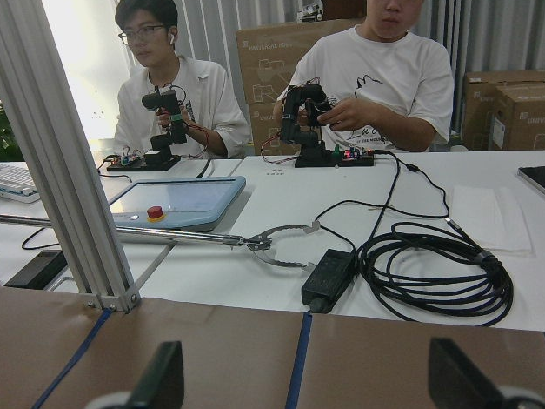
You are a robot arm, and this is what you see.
- Please tell me the depth of pixel (67, 237) as seen from the camera.
[A] 1308 millimeters
[B] 770 millimeters
[C] 453 millimeters
- [C] 453 millimeters
- How far into the scene is pixel (485, 209), counting from the camera?
[A] 1584 millimeters
[B] 748 millimeters
- [B] 748 millimeters
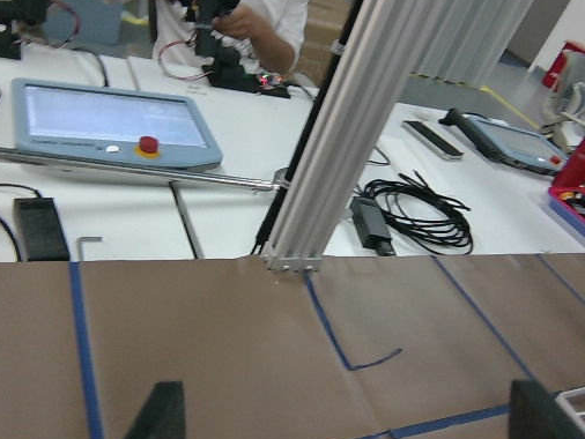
- Please tell me the depth of pixel (312, 414) as seen from the camera.
[A] 495 millimeters
[B] 271 millimeters
- [A] 495 millimeters
- How far into the scene is pixel (24, 114), counting from the camera?
[A] 1131 millimeters
[B] 781 millimeters
- [B] 781 millimeters
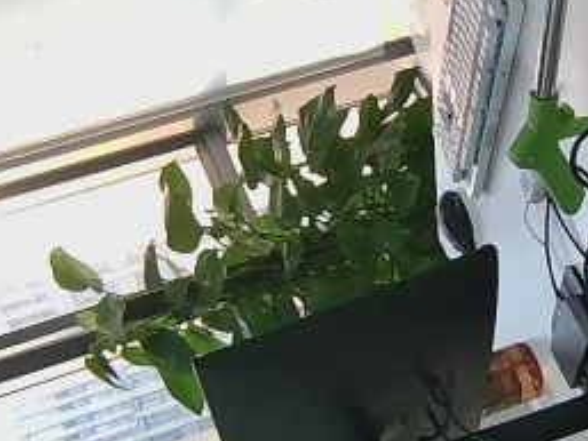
- Please tell me the depth of pixel (477, 37) as seen from the camera.
[A] 5326 millimeters
[B] 2556 millimeters
[C] 1227 millimeters
[D] 11097 millimeters
- [C] 1227 millimeters
- How far into the scene is pixel (463, 97), counting from the camera?
[A] 766 millimeters
[B] 1355 millimeters
- [B] 1355 millimeters
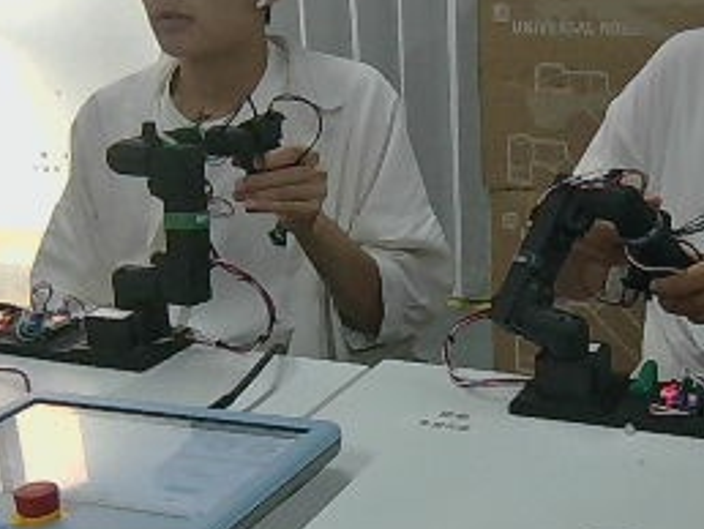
- Please tell me the depth of pixel (558, 88) as seen from the camera.
[A] 1797 millimeters
[B] 709 millimeters
[C] 2862 millimeters
[D] 1129 millimeters
- [C] 2862 millimeters
- How far into the scene is pixel (571, 527), counting from the camera?
[A] 874 millimeters
[B] 1455 millimeters
- [A] 874 millimeters
